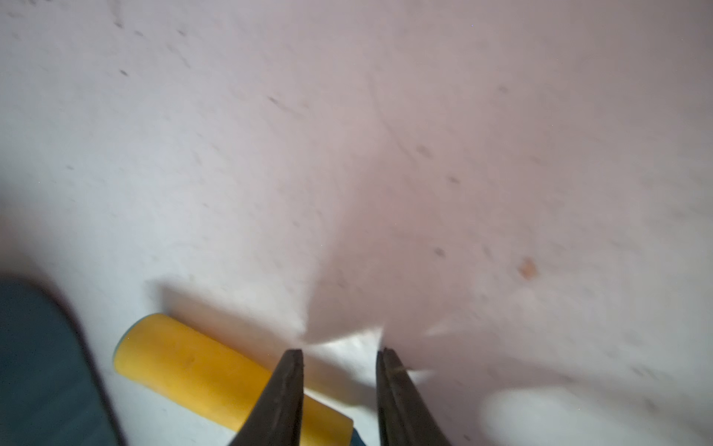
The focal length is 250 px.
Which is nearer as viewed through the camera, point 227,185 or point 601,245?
point 601,245

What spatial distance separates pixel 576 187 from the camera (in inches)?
2.76

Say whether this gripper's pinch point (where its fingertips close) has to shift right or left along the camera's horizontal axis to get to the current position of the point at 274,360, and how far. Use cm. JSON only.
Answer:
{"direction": "left", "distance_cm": 3.4}

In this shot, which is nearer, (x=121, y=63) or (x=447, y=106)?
(x=447, y=106)

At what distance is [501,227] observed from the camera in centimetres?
7.8

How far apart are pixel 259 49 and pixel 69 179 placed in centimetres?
10.9

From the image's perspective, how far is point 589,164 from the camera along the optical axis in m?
0.068

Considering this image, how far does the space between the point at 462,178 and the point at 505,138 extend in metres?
0.015

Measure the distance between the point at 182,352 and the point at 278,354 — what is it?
4.0cm

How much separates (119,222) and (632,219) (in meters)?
0.187

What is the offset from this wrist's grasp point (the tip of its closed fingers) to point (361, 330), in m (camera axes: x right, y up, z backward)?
(0.006, 0.010, -0.006)

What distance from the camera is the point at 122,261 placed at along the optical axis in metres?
0.120

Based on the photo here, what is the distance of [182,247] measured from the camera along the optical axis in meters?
0.109

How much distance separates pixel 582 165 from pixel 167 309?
6.70 inches

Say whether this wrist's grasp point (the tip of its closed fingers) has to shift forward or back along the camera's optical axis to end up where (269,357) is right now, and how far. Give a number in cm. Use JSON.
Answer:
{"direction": "forward", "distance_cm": 2.1}

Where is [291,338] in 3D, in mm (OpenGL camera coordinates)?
(-24, -48, -111)

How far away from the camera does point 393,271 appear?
0.298 feet

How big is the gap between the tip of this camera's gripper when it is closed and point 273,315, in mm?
37

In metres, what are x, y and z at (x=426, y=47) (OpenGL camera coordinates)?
(0.023, 0.046, -0.070)

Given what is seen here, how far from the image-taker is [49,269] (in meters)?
0.136

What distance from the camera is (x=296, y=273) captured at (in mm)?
101

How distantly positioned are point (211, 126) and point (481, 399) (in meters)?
0.139

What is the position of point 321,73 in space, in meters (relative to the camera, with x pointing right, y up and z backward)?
(-0.008, 0.044, -0.078)

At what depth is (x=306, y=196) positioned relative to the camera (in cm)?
9.0

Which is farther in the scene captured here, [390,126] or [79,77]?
[79,77]
